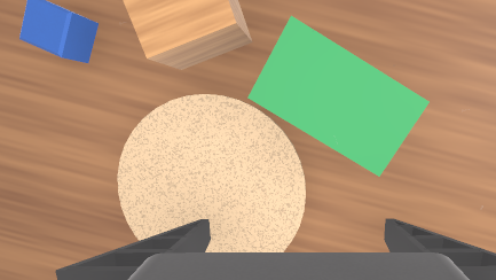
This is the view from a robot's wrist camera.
1. Which of the block at [337, 96] or the cube at [57, 30] is nearest the gripper's fingertips?
block
2. The block at [188, 17]: offset from the fingertips, in the hand frame? [inches] Round it. Leave out the unit. Count right and up and forward as positive.
(-2, 4, -1)
3. aligned with the coaster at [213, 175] within 1 in?
No
4. Would the hand remain short of the spot at [266, 8] following a 0.8 in forward move along its axis?
No
5. In a straight line, how far is the spot at [112, 184] from the fingertips? [inches] Round it. Leave out the unit.
4
